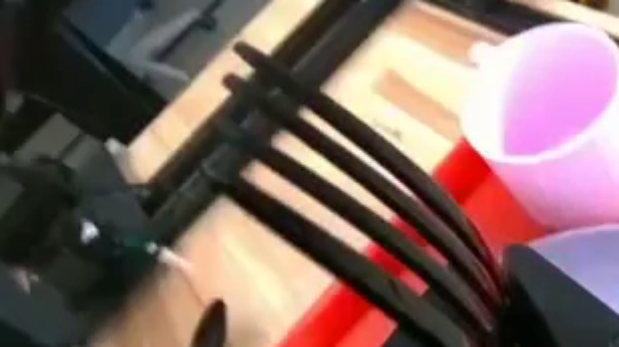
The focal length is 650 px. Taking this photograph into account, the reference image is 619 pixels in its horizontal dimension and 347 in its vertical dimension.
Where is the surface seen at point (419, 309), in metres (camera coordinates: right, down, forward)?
(0.013, 0.016, 0.074)

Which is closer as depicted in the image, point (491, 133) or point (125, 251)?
point (491, 133)

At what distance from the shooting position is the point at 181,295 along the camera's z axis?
0.547 m

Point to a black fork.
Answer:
[358,207]

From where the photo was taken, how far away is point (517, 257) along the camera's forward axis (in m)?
0.094

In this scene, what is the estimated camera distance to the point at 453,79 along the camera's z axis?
0.494 m

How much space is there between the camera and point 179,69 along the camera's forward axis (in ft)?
8.988

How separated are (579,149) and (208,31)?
2640 mm

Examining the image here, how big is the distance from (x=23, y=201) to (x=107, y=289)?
102mm

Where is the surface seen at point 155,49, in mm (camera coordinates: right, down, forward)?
(-620, -521, 2844)

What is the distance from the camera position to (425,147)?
47.2cm

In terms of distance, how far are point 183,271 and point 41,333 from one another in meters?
0.467

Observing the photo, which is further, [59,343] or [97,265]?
[97,265]

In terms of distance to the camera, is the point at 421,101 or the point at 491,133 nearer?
the point at 491,133

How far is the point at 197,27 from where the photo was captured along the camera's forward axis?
2.869 m

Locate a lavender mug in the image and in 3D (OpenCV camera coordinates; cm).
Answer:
(557, 121), at (14.8, -3.1, 36.8)

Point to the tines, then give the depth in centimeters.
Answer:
[477, 301], 8.0 centimeters

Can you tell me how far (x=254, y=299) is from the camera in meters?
0.494

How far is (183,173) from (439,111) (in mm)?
251

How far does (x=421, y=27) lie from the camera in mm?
555
